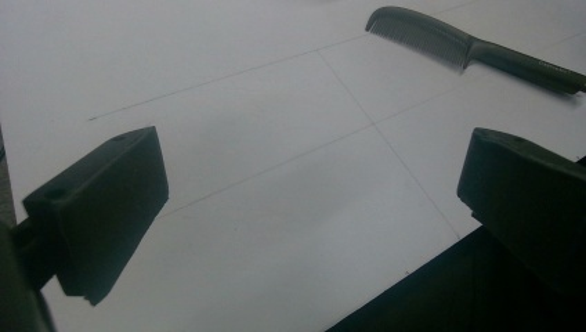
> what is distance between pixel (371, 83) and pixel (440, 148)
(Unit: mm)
Just about 82 millimeters.
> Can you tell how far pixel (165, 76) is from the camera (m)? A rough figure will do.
The depth is 0.24 meters.
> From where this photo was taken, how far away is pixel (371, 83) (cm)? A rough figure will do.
27 centimeters, roughly.
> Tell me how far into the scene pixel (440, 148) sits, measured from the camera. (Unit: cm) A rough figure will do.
Maybe 25 centimeters.
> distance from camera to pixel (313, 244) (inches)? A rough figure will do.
8 inches or so.
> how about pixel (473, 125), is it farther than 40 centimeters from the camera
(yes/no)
no
